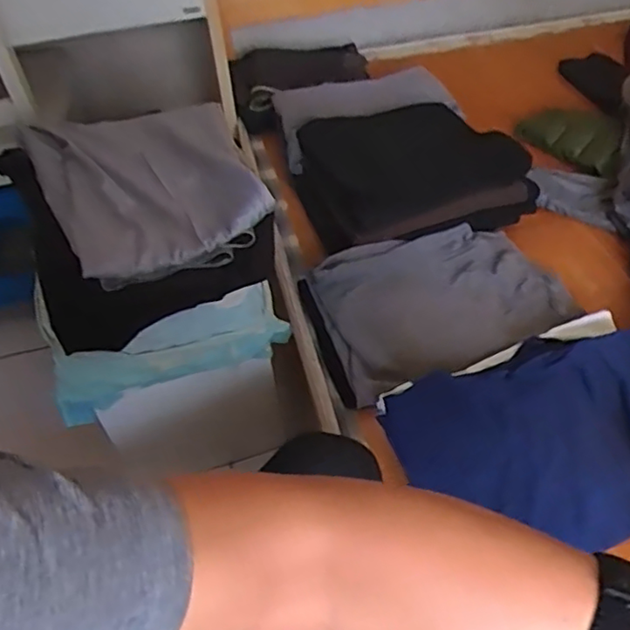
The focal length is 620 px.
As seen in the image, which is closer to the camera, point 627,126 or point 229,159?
point 229,159

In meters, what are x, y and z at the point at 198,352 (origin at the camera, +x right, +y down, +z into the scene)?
(-0.172, 0.055, 0.920)

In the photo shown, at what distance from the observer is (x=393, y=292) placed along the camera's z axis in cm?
94.7

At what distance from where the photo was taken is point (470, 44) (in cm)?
161.1

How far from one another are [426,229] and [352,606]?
2.555ft

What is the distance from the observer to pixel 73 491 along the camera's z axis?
10.43 inches

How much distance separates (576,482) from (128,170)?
2.287ft

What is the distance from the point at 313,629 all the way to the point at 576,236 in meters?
0.962

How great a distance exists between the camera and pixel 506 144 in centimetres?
115.8

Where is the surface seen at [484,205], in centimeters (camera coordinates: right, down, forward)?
(28.1, -18.1, 103.3)

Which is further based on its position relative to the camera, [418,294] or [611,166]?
[611,166]

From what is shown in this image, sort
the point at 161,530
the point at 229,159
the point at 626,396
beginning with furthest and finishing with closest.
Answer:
the point at 229,159 > the point at 626,396 > the point at 161,530

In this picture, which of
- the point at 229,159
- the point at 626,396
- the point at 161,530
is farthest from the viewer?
the point at 229,159

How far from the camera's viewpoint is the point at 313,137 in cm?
110.0

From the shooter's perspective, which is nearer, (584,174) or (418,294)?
(418,294)

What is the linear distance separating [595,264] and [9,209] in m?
1.103

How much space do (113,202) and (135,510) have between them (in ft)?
2.055

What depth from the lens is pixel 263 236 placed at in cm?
80.9

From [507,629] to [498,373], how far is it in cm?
51.2

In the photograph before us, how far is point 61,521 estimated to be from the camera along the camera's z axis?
25.5 centimetres

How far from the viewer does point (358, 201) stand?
1.211 metres

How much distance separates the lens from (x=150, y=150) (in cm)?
89.1

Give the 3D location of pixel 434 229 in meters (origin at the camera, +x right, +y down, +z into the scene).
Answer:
(0.198, -0.142, 1.029)
